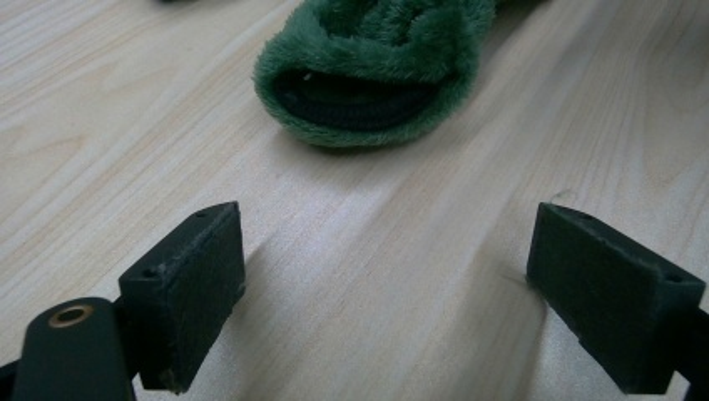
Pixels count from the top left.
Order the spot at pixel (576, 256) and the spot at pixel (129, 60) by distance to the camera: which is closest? spot at pixel (576, 256)
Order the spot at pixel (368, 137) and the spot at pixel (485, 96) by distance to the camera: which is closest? spot at pixel (368, 137)
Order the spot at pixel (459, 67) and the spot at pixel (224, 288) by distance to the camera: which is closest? spot at pixel (224, 288)
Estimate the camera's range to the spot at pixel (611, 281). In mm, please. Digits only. 68
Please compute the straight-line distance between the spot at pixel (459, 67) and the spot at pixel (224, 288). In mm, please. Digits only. 88
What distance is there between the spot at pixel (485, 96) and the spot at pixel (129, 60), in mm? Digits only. 140
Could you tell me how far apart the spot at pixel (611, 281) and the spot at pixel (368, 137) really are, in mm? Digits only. 71
